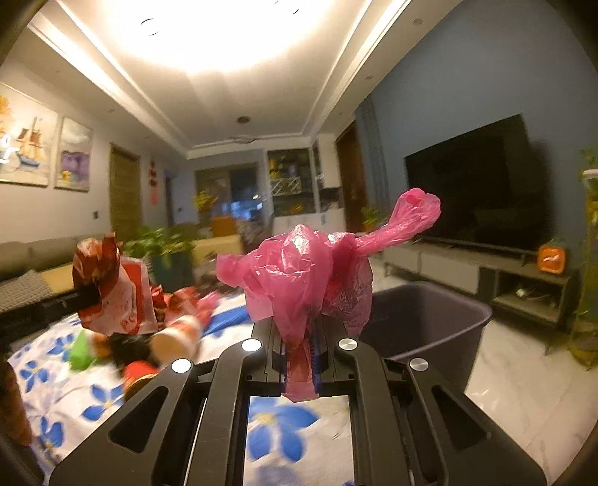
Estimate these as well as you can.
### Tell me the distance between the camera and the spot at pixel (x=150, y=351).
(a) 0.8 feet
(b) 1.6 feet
(a)

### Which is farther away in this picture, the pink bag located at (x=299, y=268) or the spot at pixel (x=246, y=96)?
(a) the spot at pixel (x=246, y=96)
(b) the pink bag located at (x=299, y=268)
(a)

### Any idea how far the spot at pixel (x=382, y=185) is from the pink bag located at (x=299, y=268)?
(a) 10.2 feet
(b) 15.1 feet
(a)

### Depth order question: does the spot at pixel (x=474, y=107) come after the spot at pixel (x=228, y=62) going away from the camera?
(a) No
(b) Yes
(a)

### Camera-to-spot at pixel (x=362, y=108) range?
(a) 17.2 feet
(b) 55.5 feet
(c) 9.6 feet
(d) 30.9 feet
(c)

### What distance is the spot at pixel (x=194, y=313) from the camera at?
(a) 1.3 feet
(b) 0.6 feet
(a)

